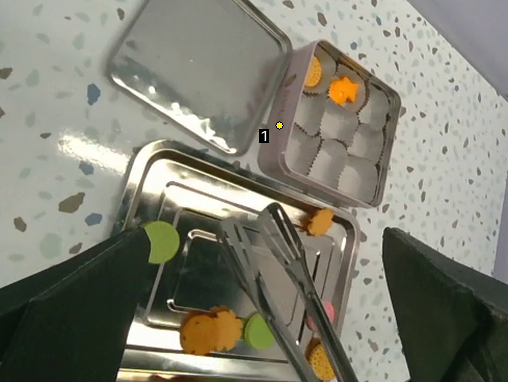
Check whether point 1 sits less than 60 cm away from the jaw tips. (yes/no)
yes
